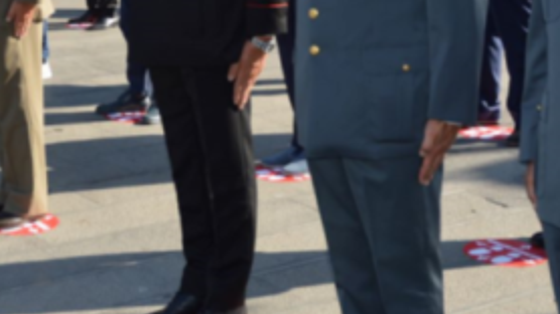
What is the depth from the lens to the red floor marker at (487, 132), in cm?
768.6
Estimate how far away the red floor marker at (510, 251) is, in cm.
561.3
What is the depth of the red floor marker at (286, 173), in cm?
688.3
